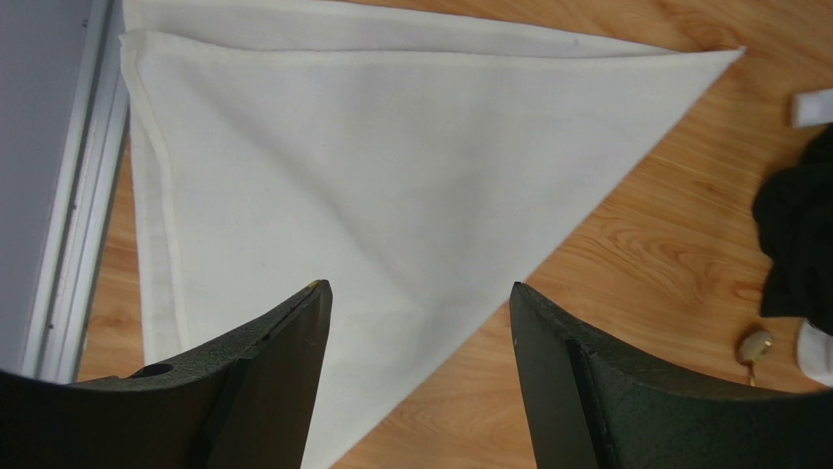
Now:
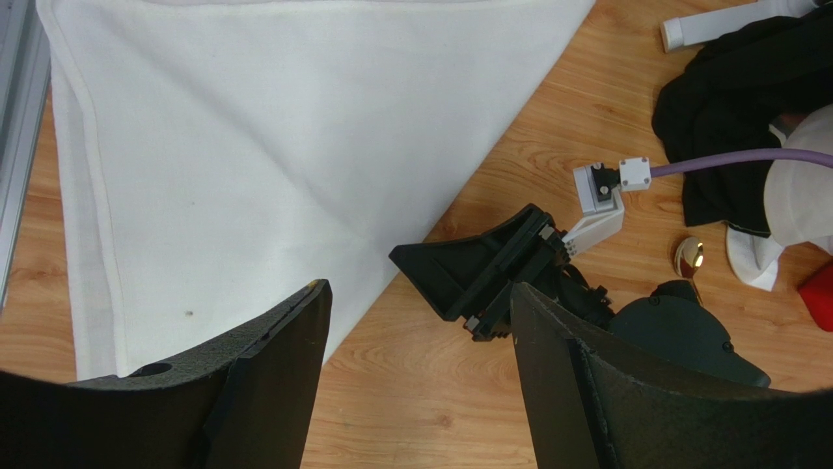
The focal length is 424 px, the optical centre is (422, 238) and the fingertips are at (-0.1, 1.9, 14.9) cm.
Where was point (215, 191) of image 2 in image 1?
[285, 255]
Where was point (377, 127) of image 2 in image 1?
[458, 197]
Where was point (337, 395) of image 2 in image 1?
[381, 449]
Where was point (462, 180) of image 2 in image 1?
[540, 256]
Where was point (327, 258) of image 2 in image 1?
[389, 327]
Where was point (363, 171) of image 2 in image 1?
[436, 242]
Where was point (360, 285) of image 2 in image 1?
[422, 354]
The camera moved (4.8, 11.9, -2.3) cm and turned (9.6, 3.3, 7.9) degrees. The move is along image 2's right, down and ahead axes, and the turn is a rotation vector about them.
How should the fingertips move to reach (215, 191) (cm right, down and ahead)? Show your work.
Same point in image 1: (285, 255)
Lens distortion: small
With the camera's turn undone = (285, 255) rotated by (-9.6, -3.3, -7.9) degrees = (263, 350)
Shift in y = 350 - 191 = 159 px
Pixels from centre = 350 - 238 = 112 px
Depth = (focal length * move down - pixels from centre * move ahead) / shift = (424 * 11.9 - 112 * (-2.3)) / 159 = (5045.6 - (-257.6)) / 159 = 5303.2 / 159 = 33.4 cm
Right of the camera = (x - centre x) * depth / focal length = (215 - 422) * 33.4 / 424 = -16.3 cm
Down from the camera = (y - centre y) * depth / focal length = (191 - 238) * 33.4 / 424 = -3.7 cm
Offset = (right, down, depth) - fingertips = (-16.3, -3.7, 33.4) - (-0.1, 1.9, 14.9) = (-16.2, -5.6, 18.5) cm
Between the fingers? no
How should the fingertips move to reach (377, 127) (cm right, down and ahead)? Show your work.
Same point in image 1: (458, 197)
Lens distortion: small
With the camera's turn undone = (458, 197) rotated by (-9.6, -3.3, -7.9) degrees = (432, 265)
Shift in y = 265 - 127 = 138 px
Pixels from centre = 265 - 238 = 27 px
Depth = (focal length * move down - pixels from centre * move ahead) / shift = (424 * 11.9 - 27 * (-2.3)) / 138 = (5045.6 - (-62.1)) / 138 = 5107.7 / 138 = 37.0 cm
Right of the camera = (x - centre x) * depth / focal length = (377 - 422) * 37.0 / 424 = -3.9 cm
Down from the camera = (y - centre y) * depth / focal length = (127 - 238) * 37.0 / 424 = -9.7 cm
Offset = (right, down, depth) - fingertips = (-3.9, -9.7, 37.0) - (-0.1, 1.9, 14.9) = (-3.8, -11.6, 22.1) cm
Between the fingers? no
